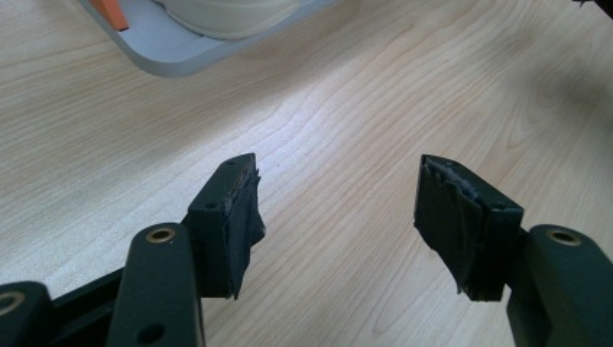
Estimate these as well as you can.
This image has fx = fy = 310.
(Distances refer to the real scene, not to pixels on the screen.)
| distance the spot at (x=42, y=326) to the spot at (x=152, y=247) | 2.1 cm |
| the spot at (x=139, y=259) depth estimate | 6.4 cm |
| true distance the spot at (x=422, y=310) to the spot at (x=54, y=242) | 18.1 cm |
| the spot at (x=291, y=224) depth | 16.5 cm |
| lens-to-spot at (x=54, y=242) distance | 12.9 cm |
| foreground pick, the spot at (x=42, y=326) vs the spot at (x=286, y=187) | the spot at (x=42, y=326) |
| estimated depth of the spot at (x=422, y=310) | 17.2 cm |
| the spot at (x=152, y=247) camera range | 6.7 cm |
